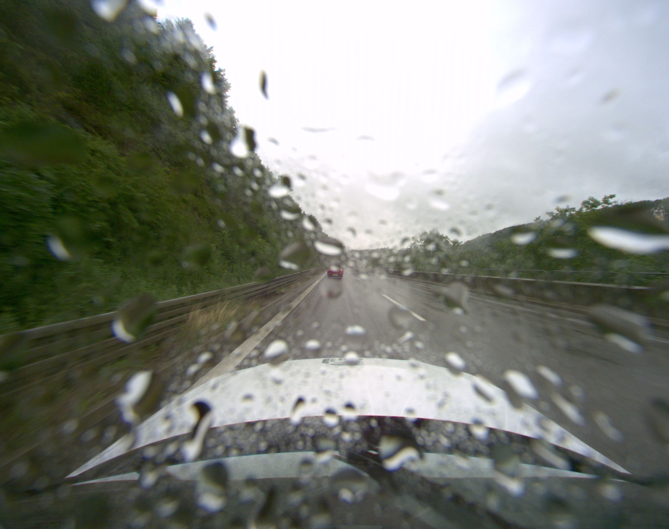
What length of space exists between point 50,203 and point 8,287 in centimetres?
134

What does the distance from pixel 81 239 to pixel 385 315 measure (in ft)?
23.2

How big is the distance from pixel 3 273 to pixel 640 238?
3207 centimetres

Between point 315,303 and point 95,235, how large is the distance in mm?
6487

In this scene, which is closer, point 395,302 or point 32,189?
point 32,189

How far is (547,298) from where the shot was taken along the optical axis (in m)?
9.40

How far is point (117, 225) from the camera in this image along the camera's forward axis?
668 cm

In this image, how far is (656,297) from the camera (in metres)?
6.16

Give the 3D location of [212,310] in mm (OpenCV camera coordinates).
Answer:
(-2938, 1077, 5798)

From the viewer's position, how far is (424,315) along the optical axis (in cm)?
727

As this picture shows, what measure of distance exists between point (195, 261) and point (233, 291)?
256 centimetres

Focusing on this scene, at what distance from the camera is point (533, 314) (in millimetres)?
7362

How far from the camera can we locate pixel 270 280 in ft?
36.2

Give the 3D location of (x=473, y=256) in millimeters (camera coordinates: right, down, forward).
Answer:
(23703, -1212, 44068)

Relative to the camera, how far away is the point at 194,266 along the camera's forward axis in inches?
350

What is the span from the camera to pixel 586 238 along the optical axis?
43.1 ft

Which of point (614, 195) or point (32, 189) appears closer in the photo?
point (32, 189)

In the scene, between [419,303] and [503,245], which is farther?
[503,245]

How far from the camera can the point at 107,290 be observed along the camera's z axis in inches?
190

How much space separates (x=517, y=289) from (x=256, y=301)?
1092 cm

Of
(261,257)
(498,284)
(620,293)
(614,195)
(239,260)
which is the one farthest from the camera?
(614,195)

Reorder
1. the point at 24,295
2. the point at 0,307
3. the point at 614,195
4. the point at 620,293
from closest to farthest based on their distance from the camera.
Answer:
1. the point at 0,307
2. the point at 24,295
3. the point at 620,293
4. the point at 614,195

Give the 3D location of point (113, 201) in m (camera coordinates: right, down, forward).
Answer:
(-5.39, -1.46, 6.00)
